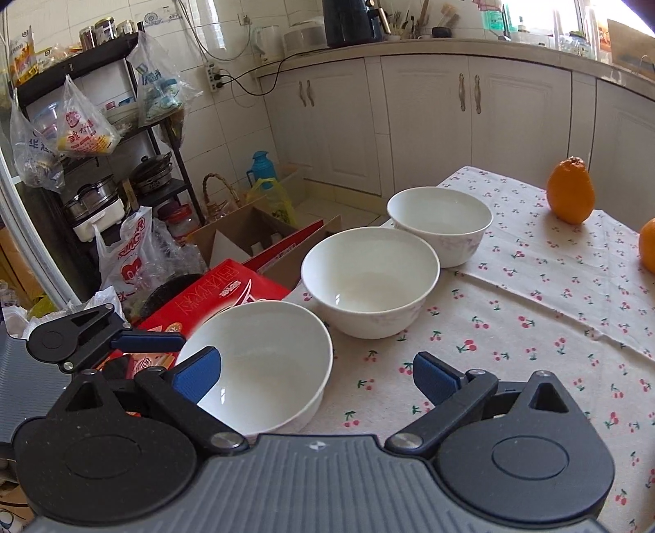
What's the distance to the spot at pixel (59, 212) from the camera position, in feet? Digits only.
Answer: 2.8
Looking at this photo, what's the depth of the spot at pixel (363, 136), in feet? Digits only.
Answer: 4.2
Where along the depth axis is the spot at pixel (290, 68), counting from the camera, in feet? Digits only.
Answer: 4.2
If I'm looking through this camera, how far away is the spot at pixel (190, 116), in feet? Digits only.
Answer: 4.4
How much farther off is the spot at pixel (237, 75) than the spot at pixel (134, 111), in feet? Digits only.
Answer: 1.6
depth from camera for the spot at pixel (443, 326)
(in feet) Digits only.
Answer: 0.8
